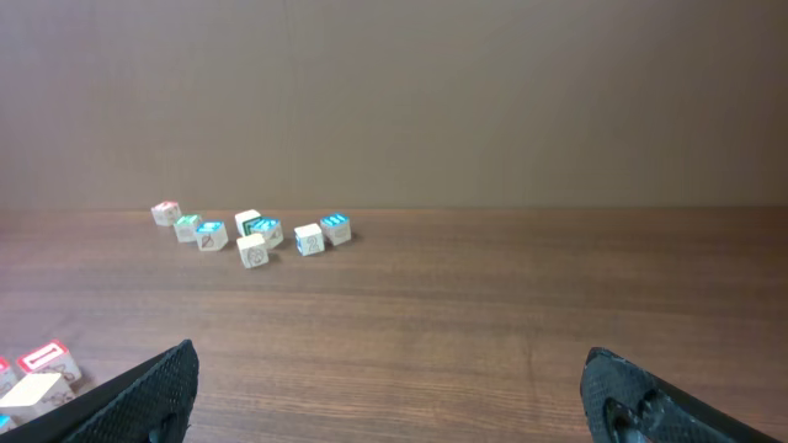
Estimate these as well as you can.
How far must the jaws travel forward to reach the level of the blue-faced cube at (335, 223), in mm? approx. 414 mm
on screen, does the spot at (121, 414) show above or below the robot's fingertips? below
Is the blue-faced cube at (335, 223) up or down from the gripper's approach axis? down
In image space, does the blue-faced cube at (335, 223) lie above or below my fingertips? above
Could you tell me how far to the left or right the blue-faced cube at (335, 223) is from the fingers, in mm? 76 mm left
